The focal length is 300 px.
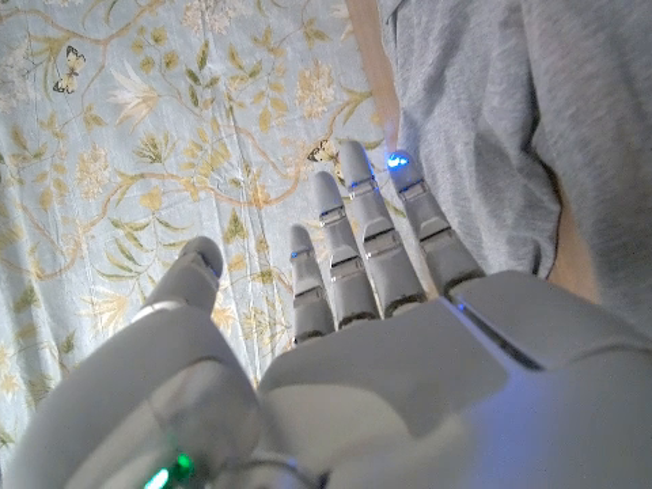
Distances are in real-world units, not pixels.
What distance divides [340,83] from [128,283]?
1.641 feet

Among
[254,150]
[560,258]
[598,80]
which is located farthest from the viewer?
[254,150]

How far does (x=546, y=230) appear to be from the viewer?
0.163 meters

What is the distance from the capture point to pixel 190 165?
54.6cm

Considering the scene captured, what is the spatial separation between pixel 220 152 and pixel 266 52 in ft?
0.604

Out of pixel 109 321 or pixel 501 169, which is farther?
pixel 109 321

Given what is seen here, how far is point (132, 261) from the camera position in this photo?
1.786 feet

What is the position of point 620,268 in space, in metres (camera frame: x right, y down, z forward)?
(0.101, 0.008, 0.104)

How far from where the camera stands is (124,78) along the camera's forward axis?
1.856 feet

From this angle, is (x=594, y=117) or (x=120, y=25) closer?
(x=594, y=117)

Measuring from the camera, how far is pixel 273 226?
1.734 feet

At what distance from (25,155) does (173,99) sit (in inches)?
11.95

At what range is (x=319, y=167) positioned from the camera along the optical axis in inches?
20.78

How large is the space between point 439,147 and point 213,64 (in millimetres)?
477

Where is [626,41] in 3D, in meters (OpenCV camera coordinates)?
(0.094, -0.059, 0.097)

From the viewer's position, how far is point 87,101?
56.9 cm

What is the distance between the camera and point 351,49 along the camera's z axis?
0.535m
